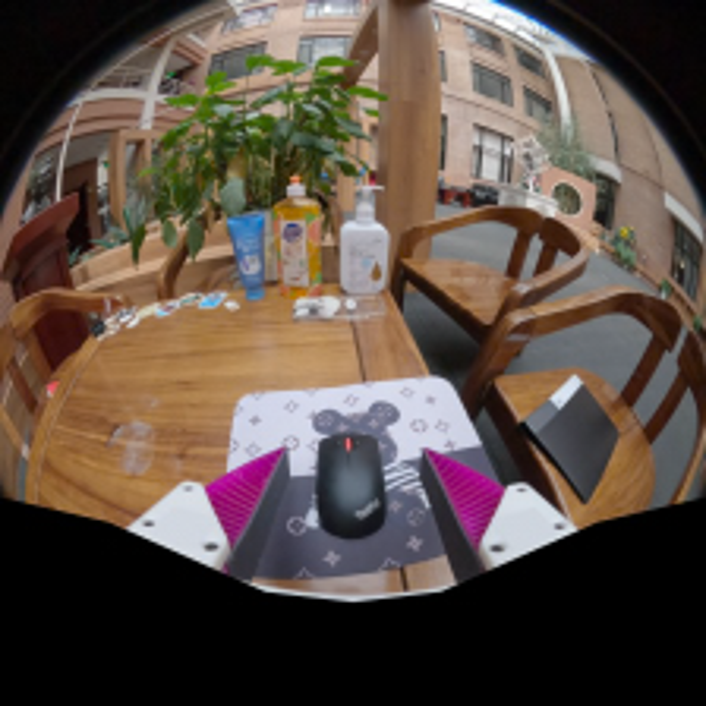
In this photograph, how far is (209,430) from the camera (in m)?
0.26

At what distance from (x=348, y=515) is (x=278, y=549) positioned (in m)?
0.07

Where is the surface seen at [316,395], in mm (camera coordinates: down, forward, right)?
(49, 308, -42)

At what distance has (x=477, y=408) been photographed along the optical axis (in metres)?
0.65

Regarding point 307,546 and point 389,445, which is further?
point 389,445

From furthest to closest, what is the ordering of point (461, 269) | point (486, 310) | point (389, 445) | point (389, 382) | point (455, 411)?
1. point (461, 269)
2. point (486, 310)
3. point (389, 382)
4. point (455, 411)
5. point (389, 445)

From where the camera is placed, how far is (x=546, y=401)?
48.4cm

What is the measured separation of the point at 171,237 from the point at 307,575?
1.17 m

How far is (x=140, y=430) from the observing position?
0.25 meters

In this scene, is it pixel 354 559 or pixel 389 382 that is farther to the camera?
pixel 389 382

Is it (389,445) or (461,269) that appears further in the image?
(461,269)

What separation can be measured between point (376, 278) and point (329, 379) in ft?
0.79

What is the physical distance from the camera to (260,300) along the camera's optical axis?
0.49 meters

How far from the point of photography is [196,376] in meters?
0.33

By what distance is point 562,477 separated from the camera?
0.35m

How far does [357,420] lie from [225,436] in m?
0.14

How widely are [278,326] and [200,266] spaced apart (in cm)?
122.6

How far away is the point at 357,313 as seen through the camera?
1.461 ft

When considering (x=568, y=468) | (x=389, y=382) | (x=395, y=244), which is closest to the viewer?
(x=389, y=382)

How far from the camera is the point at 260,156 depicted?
74.9cm

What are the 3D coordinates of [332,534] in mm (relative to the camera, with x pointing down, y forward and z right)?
(143, 182, -17)

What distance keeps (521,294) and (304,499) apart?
69.6 cm

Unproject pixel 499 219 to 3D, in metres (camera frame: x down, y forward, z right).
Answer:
(-0.651, 1.094, 0.714)
